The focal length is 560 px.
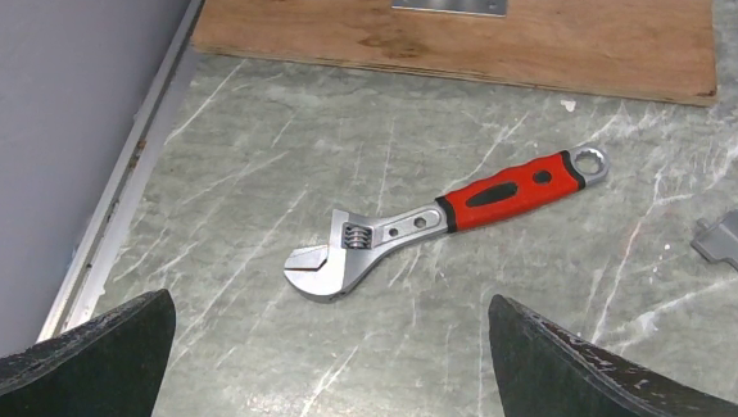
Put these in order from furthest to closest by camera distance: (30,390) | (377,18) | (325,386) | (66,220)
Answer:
(377,18), (66,220), (325,386), (30,390)

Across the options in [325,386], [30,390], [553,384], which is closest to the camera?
[30,390]

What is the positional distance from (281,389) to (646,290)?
264mm

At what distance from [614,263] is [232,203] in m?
0.29

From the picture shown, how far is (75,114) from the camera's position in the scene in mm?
437

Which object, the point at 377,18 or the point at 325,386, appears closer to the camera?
the point at 325,386

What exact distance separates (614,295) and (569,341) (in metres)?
0.32

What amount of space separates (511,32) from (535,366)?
1.383 feet

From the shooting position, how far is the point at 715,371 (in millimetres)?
364

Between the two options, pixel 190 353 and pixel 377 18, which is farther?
pixel 377 18

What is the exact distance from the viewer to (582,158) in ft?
1.43

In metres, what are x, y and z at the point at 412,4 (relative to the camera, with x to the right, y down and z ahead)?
(0.038, -0.179, 0.498)

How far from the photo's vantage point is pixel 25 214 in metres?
0.40

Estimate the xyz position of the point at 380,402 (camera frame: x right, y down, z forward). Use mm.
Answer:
(8, 130, 366)

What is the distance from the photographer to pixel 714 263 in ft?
1.30

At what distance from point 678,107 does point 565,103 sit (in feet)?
0.29

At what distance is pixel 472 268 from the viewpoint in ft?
1.32

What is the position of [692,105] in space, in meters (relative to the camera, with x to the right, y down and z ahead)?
(0.258, -0.082, 0.453)

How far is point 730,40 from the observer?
482mm

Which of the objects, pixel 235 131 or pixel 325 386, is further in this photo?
pixel 235 131

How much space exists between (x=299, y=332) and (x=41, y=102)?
0.835ft

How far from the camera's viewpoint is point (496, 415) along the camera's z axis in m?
0.36

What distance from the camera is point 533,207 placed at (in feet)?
1.36
